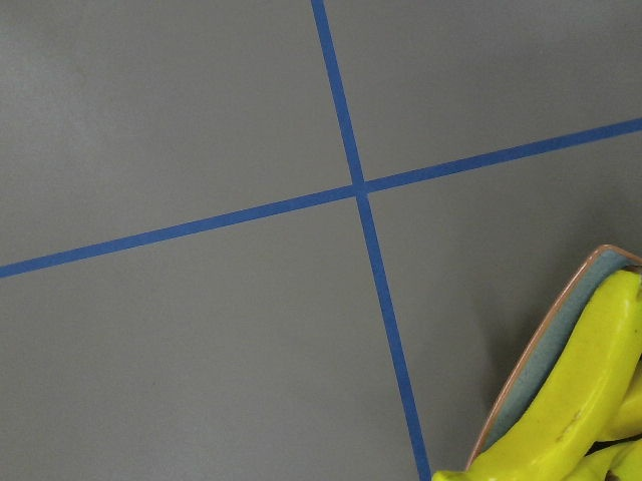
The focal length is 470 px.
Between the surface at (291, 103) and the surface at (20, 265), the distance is 28 cm.
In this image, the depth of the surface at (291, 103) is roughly 39 cm.
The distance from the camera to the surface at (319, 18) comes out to 39 cm.
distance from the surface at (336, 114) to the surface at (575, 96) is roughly 19 cm
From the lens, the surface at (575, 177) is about 38 cm away.
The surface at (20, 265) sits 41 cm from the camera.
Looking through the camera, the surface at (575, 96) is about 38 cm away.
